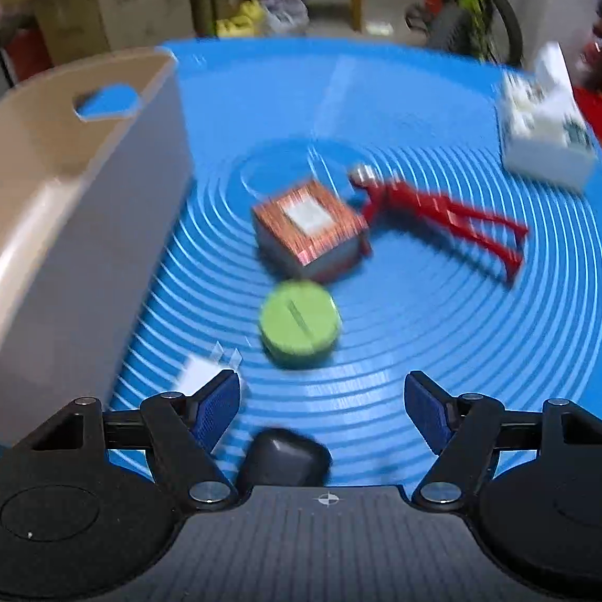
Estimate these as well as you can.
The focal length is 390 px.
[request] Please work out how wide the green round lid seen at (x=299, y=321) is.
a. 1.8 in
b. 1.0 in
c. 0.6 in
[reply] a
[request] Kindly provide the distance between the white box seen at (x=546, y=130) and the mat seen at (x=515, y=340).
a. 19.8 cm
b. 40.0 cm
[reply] a
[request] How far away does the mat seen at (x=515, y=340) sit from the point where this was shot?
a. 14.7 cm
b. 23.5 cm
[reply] b
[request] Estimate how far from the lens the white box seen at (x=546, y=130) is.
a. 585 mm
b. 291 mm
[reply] b
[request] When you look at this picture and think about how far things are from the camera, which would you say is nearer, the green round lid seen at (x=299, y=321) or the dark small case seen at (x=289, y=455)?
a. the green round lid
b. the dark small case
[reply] b
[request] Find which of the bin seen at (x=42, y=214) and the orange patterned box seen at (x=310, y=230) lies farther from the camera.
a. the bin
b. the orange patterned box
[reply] a
